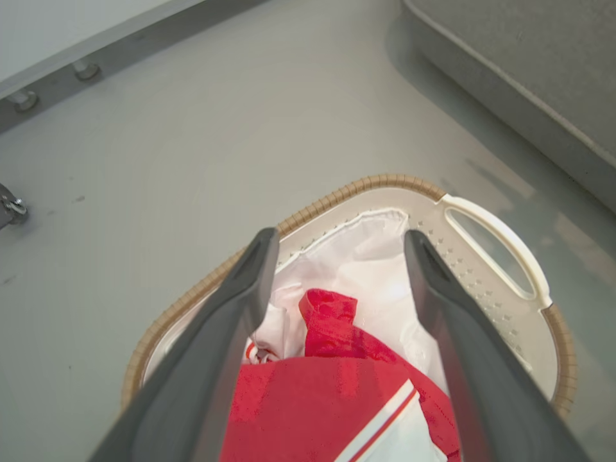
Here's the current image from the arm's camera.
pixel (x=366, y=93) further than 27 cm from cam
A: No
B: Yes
B
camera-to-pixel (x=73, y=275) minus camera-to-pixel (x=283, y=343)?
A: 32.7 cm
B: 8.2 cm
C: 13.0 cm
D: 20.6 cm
C
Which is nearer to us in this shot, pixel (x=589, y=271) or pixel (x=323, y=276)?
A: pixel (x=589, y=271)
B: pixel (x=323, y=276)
B
